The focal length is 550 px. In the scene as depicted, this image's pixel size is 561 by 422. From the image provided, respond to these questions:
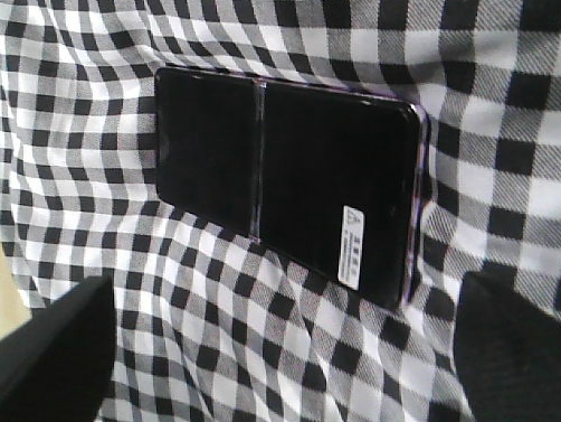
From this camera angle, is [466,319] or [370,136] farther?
[370,136]

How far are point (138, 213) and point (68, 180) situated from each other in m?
0.045

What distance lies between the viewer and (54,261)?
1.073 ft

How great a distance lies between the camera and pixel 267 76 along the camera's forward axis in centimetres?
23.1

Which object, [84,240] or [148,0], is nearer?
[148,0]

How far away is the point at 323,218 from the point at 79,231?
0.174m

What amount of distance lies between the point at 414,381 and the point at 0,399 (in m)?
0.122

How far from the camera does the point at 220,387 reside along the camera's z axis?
0.260m

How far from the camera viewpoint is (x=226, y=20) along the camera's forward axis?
0.703ft

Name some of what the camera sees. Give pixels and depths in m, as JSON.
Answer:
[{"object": "phone", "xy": [287, 184], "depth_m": 0.230}]

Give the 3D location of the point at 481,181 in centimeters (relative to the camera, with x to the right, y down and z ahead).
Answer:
(6.1, -0.9, 16.6)

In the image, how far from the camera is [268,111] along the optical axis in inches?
9.00

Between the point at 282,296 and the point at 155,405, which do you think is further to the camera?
the point at 155,405

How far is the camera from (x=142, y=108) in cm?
28.4

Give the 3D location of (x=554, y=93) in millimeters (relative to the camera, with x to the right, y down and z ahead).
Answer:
(72, -31, 143)

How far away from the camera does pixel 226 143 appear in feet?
0.848

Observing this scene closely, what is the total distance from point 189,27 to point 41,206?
161 millimetres

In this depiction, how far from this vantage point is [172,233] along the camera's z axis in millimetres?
295
